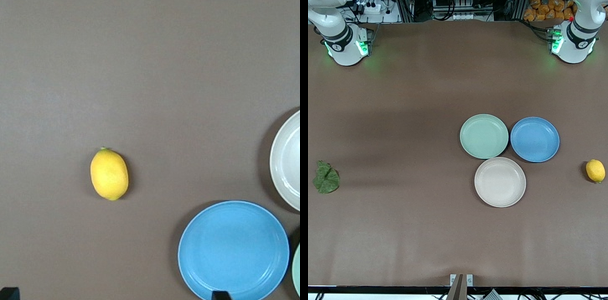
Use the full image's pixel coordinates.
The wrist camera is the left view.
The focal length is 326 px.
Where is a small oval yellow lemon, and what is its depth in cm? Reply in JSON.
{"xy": [110, 174], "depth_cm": 52.9}
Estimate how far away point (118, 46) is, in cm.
56.7
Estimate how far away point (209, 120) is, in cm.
57.6
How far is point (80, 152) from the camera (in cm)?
59.2
